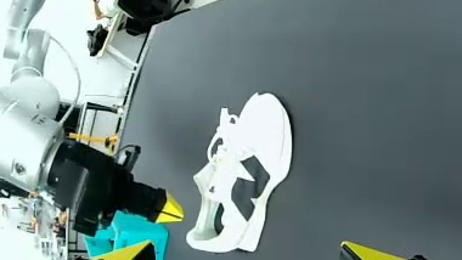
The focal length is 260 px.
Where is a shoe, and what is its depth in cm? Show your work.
Position in the image: (241, 170)
Edge pixels: (208, 251), (274, 95)
Span in the image = √((274 - 208)² + (251 - 95)²) = 169 px
Physical span ≈ 29.9 cm
Depth = focal length · physical span / span in the image = 260 · 29.9 / 169 = 46.0 cm
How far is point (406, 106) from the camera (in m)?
0.307
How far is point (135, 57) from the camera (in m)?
3.001
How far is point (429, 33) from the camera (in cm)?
28.4
